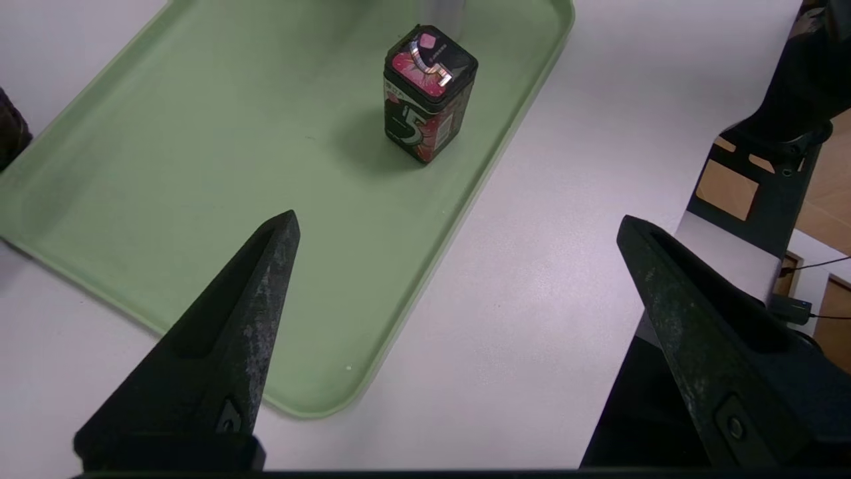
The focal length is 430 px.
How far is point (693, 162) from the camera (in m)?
0.330
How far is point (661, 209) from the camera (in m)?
0.317
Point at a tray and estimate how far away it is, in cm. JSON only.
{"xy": [217, 134], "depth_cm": 30.2}
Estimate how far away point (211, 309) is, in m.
0.083
